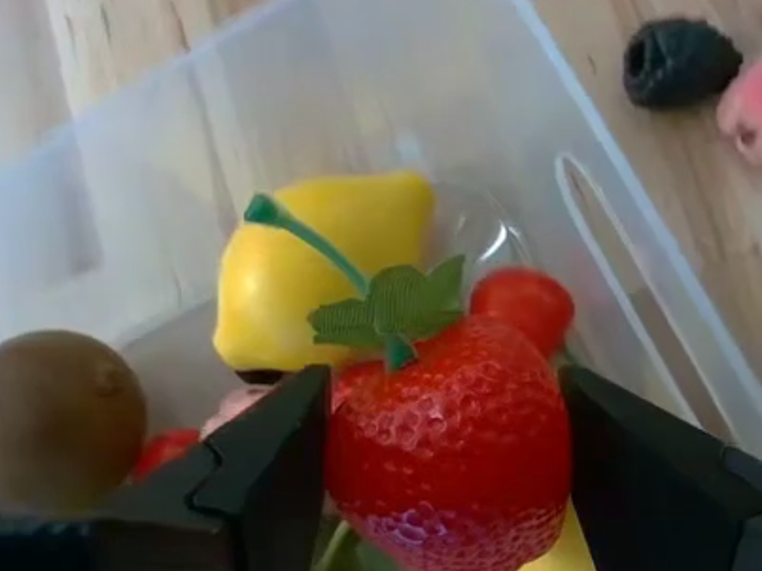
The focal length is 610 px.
### To touch the red strawberry at <452, 458> and then the brown kiwi, should the gripper travel to the left or right?
left

### Would light from a torch held at the red strawberry at <452, 458> have to travel left or right across the picture to reach the yellow lemon?
left

### If the black berry tows the brown kiwi behind it, which way is the pair heading in the image, right or left?
right

### A shout from the camera bounces off each object. Which of the black berry or the red strawberry at <452, 458> sends its echo back quicker?
the red strawberry

### Is pulling the yellow lemon to the left in the photo a way to move it away from the black berry?
yes

### Which wording, closer to or farther from, turns 'the black berry is ___ the lens than the red strawberry at <452, 458>' into an incorrect statement?
closer to

